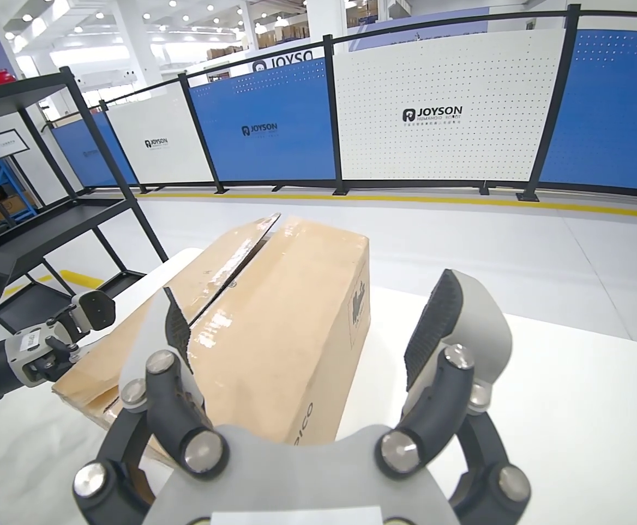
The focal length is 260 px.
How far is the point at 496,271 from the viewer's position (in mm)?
1365

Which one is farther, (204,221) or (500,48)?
(204,221)

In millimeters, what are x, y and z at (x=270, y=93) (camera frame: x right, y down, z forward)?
(-423, -1427, 2201)

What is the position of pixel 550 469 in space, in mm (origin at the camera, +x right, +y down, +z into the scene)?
(243, 218, 260)

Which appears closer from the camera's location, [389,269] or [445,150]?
[389,269]

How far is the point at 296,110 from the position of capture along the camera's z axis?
222.1cm

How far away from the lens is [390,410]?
1.095ft

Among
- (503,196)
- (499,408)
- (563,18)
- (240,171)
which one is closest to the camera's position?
(499,408)

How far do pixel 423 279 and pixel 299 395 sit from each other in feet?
4.365

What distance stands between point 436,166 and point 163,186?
3154 millimetres

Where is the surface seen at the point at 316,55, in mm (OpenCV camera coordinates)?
(-24, -1568, 1946)

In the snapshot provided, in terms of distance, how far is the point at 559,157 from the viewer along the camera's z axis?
174.7cm

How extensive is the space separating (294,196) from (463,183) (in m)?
1.469

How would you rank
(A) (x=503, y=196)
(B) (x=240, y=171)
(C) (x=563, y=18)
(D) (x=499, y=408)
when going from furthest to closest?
(B) (x=240, y=171) > (A) (x=503, y=196) > (C) (x=563, y=18) > (D) (x=499, y=408)

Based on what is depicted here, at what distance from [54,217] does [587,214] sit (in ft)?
8.884

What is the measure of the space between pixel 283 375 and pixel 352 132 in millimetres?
2319

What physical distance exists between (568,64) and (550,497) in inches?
89.53

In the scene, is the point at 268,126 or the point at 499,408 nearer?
the point at 499,408

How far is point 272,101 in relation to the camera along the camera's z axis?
2.236 metres

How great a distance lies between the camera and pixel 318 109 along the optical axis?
2.163 meters

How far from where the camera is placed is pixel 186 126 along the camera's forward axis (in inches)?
103.58

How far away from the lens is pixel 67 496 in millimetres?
289

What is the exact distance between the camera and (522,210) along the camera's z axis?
178.5cm
